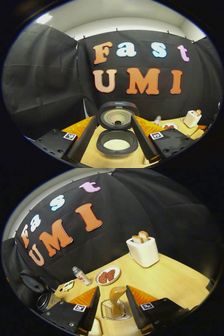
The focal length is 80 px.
Q: If I'm looking through this camera, how far away is the spoon seen at column 115, row 301? Tell me briefly.
A: Around 0.122 metres.
Q: how far between the table seen at column 166, row 280 and the spot at pixel column 168, row 284
Tell me briefly.
A: Looks like 0.029 metres.
Q: The table seen at column 166, row 280 — depth? Tell me briefly.
A: About 0.238 metres from the camera.
Q: In terms of distance to the camera, which is greater: the spot at pixel column 49, row 230 or the spot at pixel column 167, row 277? Tell me briefly.
A: Looks like the spot at pixel column 49, row 230.
Q: From the camera's point of view, which is nearer: the spot at pixel column 168, row 284 or the spot at pixel column 79, row 207? Tell me briefly.
A: The spot at pixel column 168, row 284, by the look of it.
Q: camera to the spot at pixel column 73, row 217 distance pls
Tell me briefly.
A: Depth: 0.557 metres.
Q: Is the spot at pixel column 63, row 252 less than 0.3 metres from the camera?
A: no
